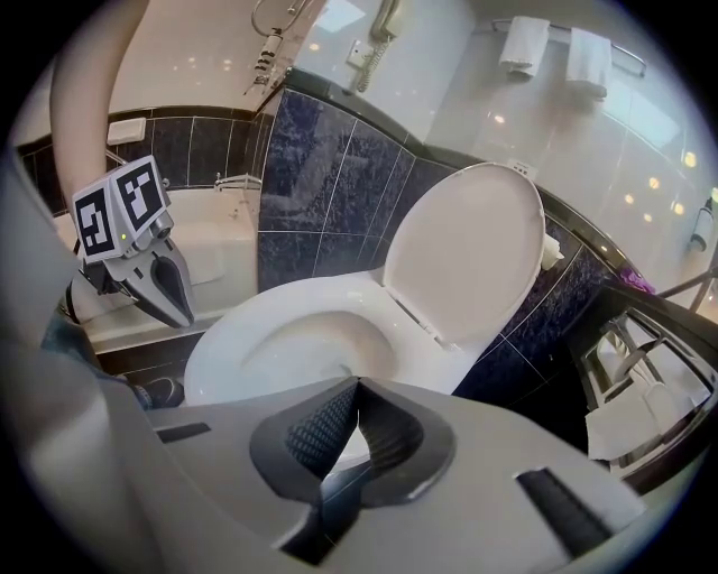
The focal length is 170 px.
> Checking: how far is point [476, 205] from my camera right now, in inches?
13.3
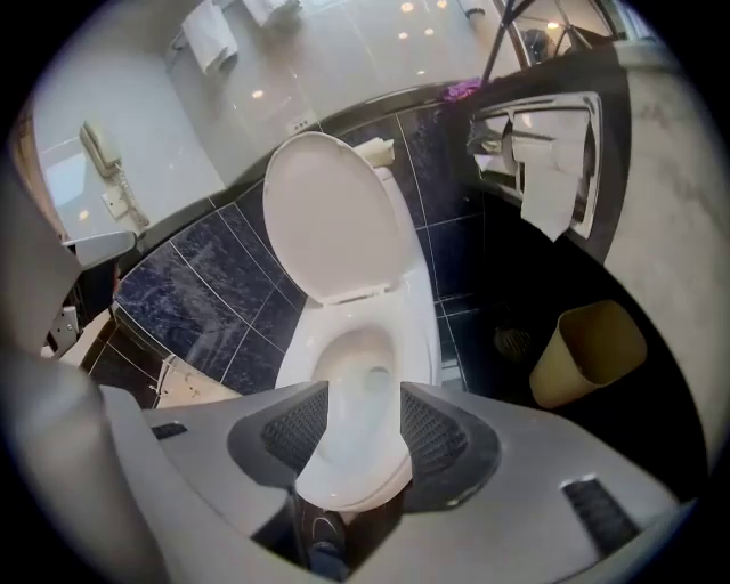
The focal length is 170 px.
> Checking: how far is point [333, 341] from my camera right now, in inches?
18.3
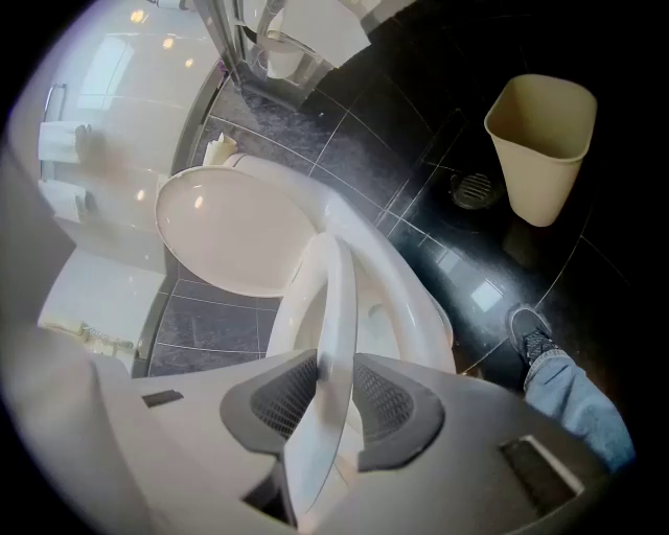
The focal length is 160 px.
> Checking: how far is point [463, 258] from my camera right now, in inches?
17.5
